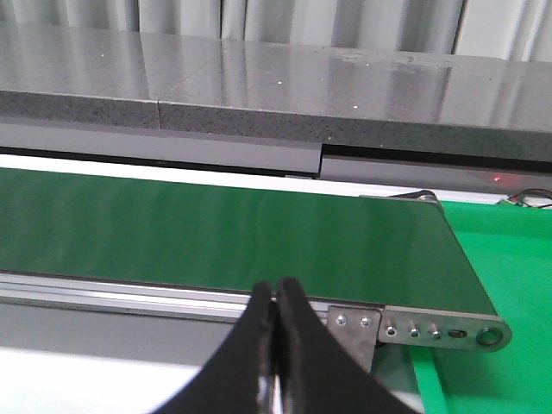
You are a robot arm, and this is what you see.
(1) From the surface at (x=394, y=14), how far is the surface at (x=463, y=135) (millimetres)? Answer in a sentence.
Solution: A straight line from the surface at (x=394, y=14) to the surface at (x=463, y=135) would be 608 mm long.
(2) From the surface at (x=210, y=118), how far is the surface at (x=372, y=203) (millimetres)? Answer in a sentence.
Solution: A straight line from the surface at (x=210, y=118) to the surface at (x=372, y=203) would be 262 mm long.
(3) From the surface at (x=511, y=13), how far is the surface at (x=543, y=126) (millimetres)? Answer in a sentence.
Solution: A straight line from the surface at (x=511, y=13) to the surface at (x=543, y=126) would be 597 mm long.
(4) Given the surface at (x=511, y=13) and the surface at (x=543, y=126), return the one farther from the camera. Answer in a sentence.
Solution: Given the surface at (x=511, y=13) and the surface at (x=543, y=126), the farther one from the lens is the surface at (x=511, y=13).
